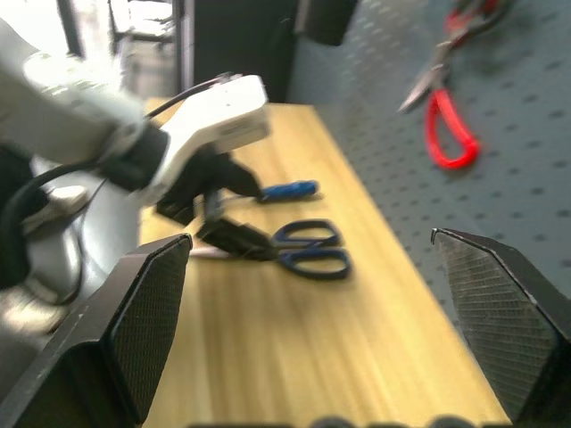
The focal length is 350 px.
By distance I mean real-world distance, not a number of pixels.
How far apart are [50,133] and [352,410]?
0.950ft

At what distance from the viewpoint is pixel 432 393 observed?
289mm

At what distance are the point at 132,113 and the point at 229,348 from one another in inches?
7.81

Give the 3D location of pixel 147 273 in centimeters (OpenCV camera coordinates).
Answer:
(-2.8, 1.2, 7.4)

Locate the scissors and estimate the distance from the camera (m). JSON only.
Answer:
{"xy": [312, 249], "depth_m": 0.384}

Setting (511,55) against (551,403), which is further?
(511,55)

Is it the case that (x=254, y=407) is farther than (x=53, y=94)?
Yes

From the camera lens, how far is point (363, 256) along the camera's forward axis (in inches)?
15.75

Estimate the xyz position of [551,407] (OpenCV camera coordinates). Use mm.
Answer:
(49, 35, 63)

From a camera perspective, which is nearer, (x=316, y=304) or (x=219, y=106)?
(x=219, y=106)

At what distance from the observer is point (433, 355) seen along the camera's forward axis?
0.316 metres

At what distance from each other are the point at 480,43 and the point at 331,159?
0.915ft

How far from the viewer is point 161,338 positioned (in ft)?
0.264

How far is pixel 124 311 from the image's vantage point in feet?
0.212

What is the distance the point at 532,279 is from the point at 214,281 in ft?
0.984

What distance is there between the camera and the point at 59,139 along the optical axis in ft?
0.725

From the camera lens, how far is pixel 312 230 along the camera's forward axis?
0.417 m

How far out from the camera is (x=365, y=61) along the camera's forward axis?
0.462 meters
